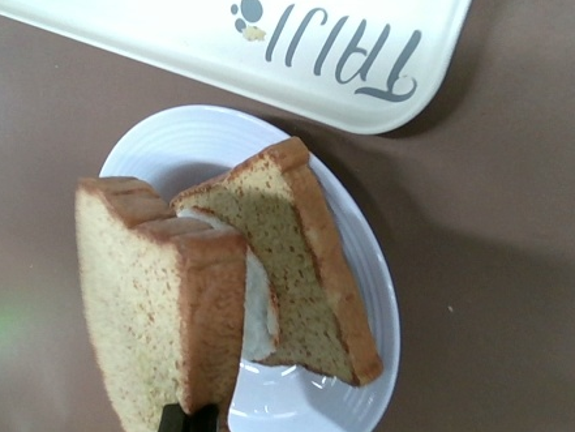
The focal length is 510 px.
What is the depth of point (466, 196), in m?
0.223
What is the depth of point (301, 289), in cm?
23.1
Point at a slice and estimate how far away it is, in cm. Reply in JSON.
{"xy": [271, 199], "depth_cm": 22.3}
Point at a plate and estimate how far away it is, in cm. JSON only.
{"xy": [295, 418], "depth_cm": 29.1}
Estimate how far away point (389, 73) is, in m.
0.222
